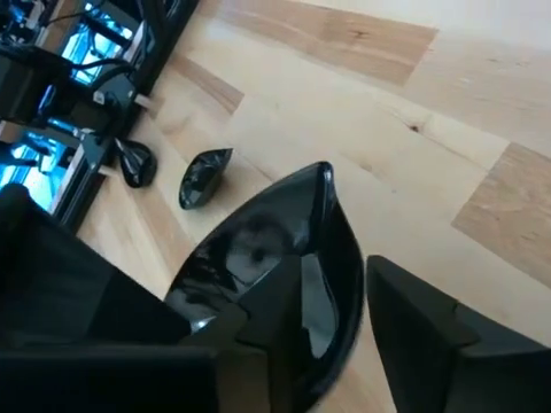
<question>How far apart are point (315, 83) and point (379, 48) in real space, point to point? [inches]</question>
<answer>approx 2.1 in</answer>
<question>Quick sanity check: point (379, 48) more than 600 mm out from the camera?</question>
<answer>no</answer>
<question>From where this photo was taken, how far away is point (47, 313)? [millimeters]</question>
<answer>Looks like 124 mm.</answer>
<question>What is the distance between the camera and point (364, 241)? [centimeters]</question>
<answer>Maybe 20.2 cm.</answer>
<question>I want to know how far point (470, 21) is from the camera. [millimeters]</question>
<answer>About 194 mm.</answer>
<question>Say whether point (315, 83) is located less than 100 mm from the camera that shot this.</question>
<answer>no</answer>
